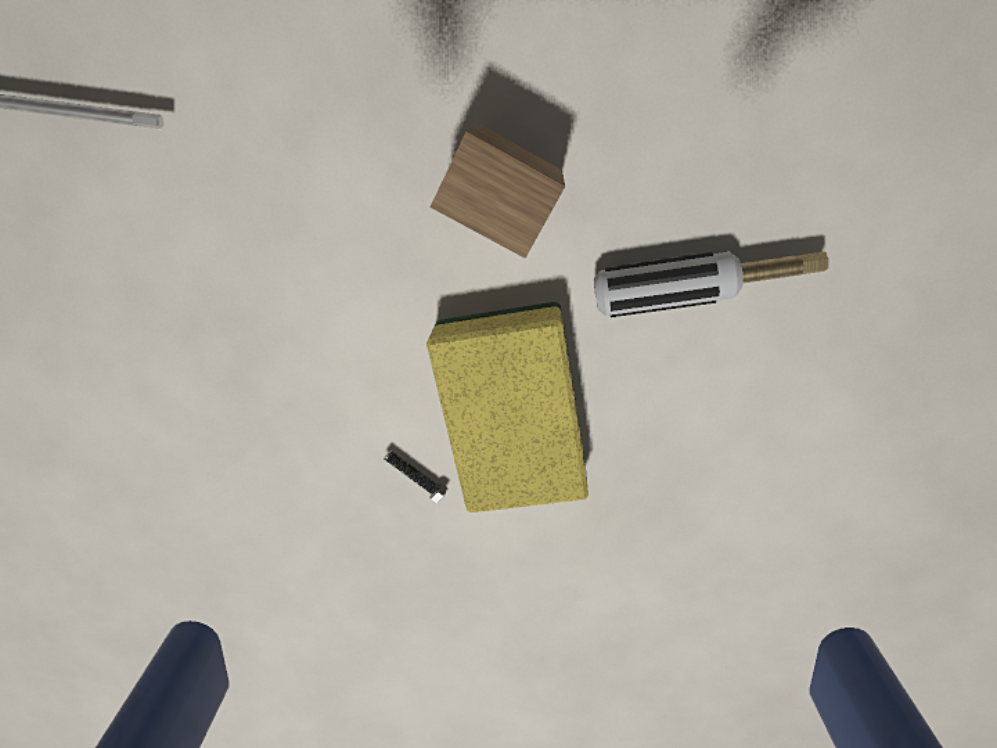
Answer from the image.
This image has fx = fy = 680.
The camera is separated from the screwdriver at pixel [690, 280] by twenty-seven centimetres.
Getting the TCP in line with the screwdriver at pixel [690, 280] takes seven centimetres right and two centimetres up.
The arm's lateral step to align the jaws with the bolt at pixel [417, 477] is five centimetres left.
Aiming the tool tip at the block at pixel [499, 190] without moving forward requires one centimetre left and six centimetres up.
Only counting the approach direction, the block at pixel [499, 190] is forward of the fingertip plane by sixteen centimetres.
